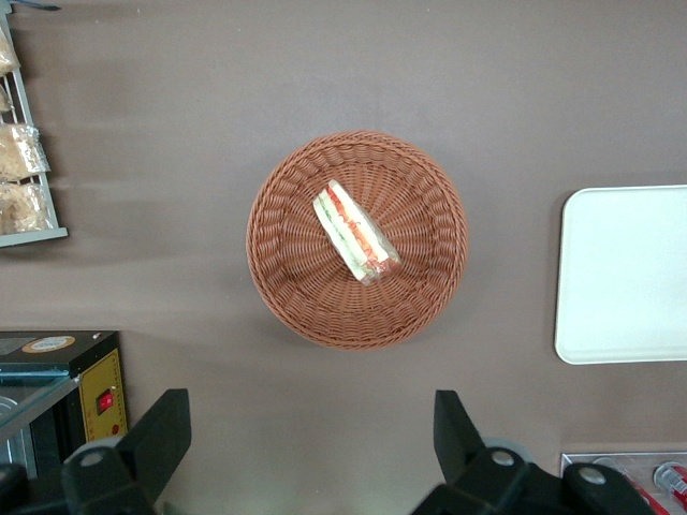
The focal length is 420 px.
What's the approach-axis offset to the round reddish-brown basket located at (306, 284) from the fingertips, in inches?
About 17.2 in
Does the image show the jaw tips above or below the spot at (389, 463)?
Above
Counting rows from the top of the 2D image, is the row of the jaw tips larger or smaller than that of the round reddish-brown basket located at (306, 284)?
Larger
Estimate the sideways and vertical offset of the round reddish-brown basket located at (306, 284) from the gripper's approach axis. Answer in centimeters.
4.3 cm to the left, 5.2 cm down
